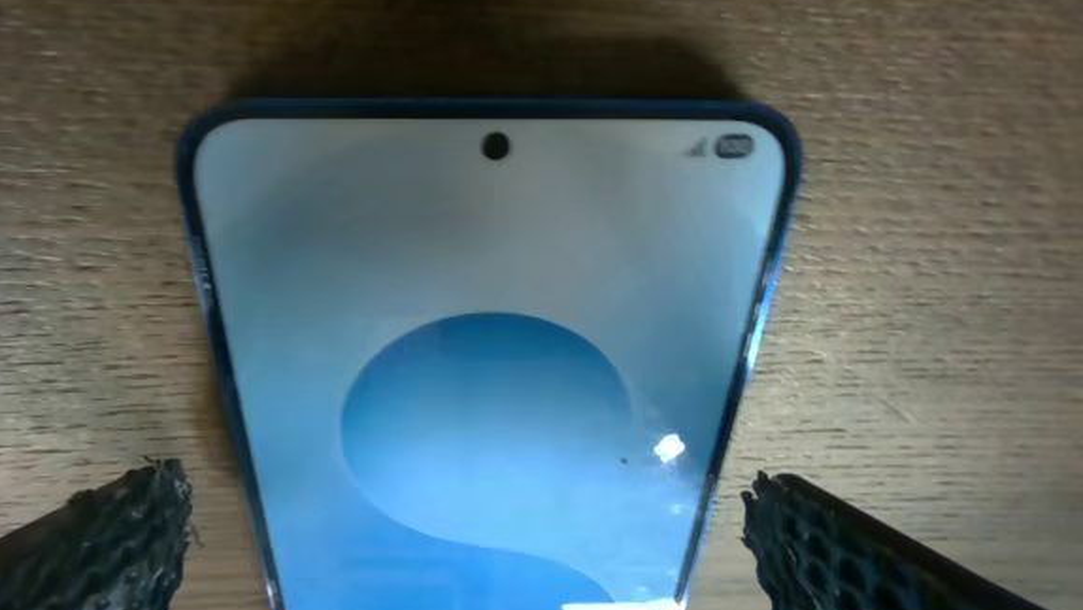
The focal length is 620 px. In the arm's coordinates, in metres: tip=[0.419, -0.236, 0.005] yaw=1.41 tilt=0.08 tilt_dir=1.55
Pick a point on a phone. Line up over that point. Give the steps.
Phone: pixel (485, 263)
Where the gripper would land: (473, 492)
Error right in the image ≈ 0.002 m
Error up in the image ≈ 0.040 m
Image right, in the arm's axes = (cos(yaw), sin(yaw)) = (cos(1.41), sin(1.41)) = (0.160, 0.987)
Image up, in the arm's axes = (-sin(yaw), cos(yaw)) = (-0.987, 0.160)
Move = error right × image right + error up × image up = 0.002 × (0.160, 0.987) + 0.040 × (-0.987, 0.160) = (-0.039, 0.008) m
Goal = tip + move = (0.419, -0.236) + (-0.039, 0.008) = (0.380, -0.228) m
Length of the move = √((-0.039)² + 0.008²) = 0.040 m
Already lined up (within 0.02 m)? 0.040 ≥ 0.02, so no
